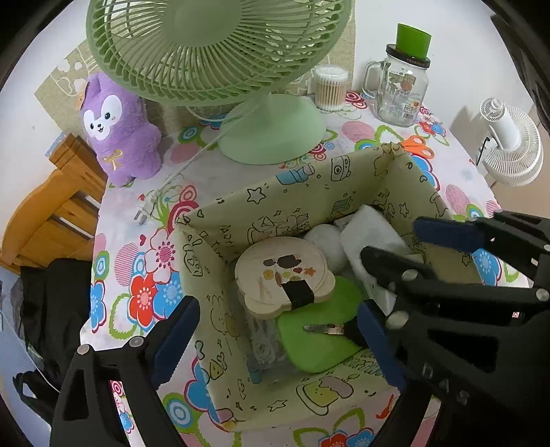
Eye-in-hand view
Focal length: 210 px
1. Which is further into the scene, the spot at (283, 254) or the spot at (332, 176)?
The spot at (283, 254)
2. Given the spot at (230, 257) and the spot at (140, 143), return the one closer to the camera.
The spot at (230, 257)
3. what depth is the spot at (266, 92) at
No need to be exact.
Approx. 17 centimeters
